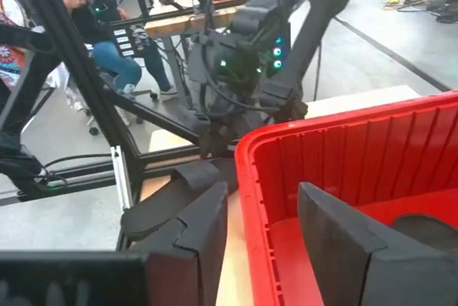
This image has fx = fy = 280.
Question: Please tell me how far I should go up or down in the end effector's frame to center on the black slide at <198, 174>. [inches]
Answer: down by 6.8in

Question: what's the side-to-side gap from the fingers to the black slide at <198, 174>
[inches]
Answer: left by 3.6in

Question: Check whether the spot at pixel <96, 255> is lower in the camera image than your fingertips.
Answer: yes

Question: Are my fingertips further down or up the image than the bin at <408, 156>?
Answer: down

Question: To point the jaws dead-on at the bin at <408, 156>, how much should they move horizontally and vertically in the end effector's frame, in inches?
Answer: right by 9.9in / down by 4.0in

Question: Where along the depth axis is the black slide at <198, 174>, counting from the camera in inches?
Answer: 21.2in

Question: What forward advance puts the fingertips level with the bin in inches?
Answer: 12.0in

